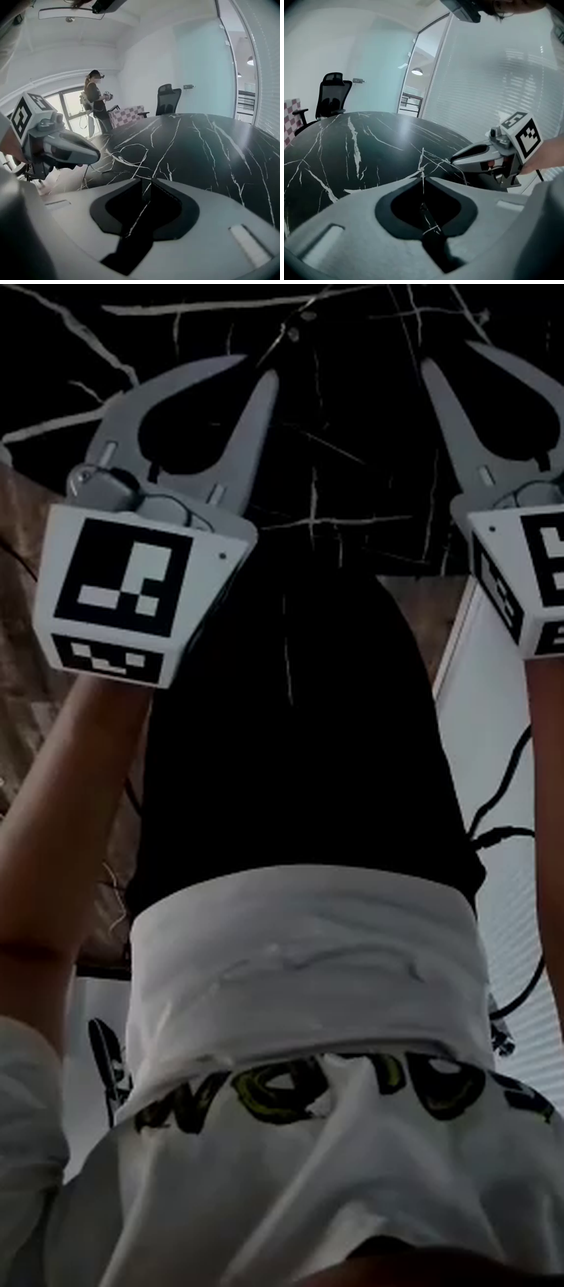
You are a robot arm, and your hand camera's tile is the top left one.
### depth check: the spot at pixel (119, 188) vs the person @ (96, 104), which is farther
The person @ (96, 104) is farther.

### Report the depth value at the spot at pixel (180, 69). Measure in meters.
1.137 meters, roughly.

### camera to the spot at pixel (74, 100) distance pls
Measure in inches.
Depth: 87.8 inches.

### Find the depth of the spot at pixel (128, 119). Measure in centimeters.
146.9 centimeters, roughly.

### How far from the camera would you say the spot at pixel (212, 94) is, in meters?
That's 0.963 meters.

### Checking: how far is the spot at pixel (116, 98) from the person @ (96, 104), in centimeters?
Somewhere around 168.2 centimeters.

